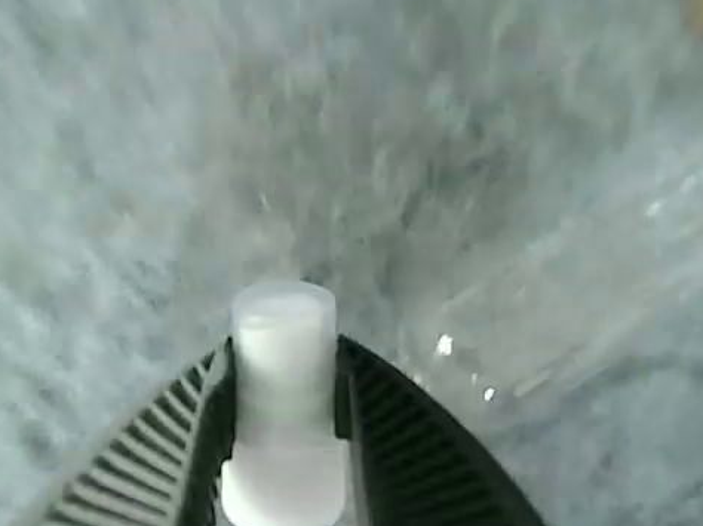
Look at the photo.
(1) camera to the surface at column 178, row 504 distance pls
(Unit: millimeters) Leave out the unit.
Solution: 88
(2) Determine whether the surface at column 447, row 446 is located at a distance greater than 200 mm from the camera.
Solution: No.
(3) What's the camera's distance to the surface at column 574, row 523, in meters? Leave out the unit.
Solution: 0.185
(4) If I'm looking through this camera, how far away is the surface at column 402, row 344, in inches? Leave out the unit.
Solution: 7.2
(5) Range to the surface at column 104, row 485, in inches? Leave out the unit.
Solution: 3.5
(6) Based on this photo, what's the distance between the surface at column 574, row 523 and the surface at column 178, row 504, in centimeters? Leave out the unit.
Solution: 13.5
